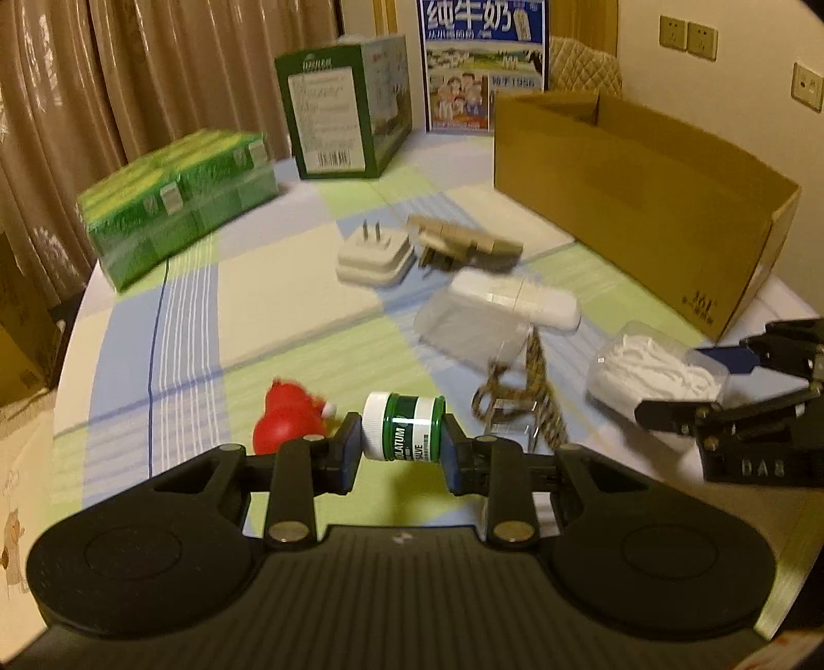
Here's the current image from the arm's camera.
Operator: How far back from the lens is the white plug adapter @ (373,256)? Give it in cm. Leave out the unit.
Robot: 33.5
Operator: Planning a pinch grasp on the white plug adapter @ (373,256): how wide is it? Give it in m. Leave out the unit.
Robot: 0.067
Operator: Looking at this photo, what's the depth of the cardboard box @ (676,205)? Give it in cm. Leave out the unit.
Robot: 24.6
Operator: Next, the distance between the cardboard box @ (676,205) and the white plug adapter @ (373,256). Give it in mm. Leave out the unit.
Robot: 268
